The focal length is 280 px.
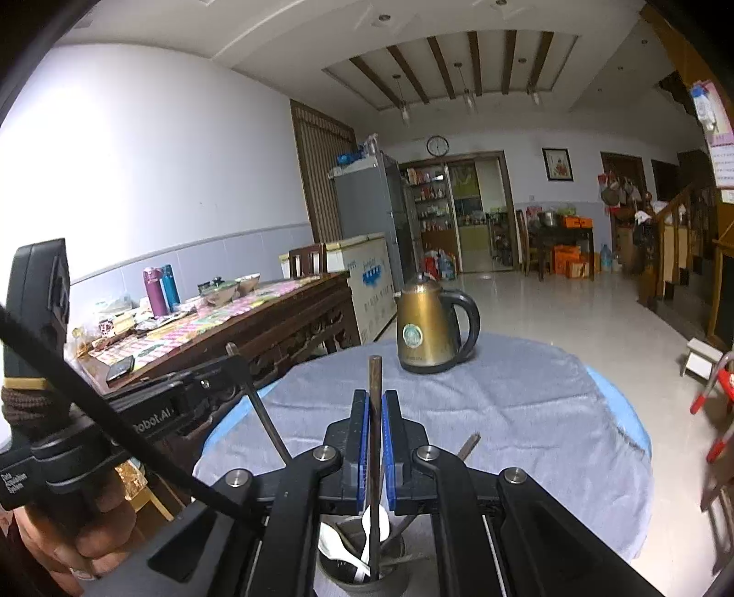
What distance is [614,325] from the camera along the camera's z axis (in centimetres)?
177.8

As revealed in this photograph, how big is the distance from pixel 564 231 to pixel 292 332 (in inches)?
153.12

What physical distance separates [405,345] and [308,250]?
3.920 feet

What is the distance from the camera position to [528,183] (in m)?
3.601

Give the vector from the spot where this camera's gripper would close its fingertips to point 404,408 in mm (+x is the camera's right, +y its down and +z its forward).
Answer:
(63, 133, 412)

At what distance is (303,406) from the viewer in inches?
23.77

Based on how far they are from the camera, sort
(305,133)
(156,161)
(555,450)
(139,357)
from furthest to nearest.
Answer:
(305,133) → (156,161) → (139,357) → (555,450)

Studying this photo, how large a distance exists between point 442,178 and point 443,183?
85 millimetres

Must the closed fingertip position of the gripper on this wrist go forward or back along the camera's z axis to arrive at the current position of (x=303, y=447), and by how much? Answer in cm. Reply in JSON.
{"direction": "forward", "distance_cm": 34.1}

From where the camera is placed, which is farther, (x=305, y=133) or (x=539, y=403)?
(x=305, y=133)

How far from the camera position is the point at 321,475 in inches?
2.77

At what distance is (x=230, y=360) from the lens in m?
0.167

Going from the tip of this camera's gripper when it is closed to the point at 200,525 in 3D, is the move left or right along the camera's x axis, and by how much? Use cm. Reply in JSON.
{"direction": "left", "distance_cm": 4.3}

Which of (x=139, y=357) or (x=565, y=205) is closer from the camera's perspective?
(x=139, y=357)

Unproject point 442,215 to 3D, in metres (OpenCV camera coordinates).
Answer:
(1.206, -1.847, 4.470)

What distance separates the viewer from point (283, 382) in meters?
0.720

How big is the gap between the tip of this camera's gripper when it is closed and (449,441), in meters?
0.365

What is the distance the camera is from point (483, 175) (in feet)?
13.295

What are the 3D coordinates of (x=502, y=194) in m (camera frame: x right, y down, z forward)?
(2.204, -2.195, 4.066)

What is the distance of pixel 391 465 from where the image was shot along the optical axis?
0.076 meters

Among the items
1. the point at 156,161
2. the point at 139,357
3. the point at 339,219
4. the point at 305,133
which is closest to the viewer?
the point at 139,357

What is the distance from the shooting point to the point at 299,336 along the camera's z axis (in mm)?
888

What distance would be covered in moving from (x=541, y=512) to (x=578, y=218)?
4260 millimetres

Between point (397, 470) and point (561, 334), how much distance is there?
7.728 ft

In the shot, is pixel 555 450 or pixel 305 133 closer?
pixel 555 450

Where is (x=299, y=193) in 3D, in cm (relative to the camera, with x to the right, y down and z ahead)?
(-70.9, -126.2, 246.6)

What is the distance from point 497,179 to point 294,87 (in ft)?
11.431
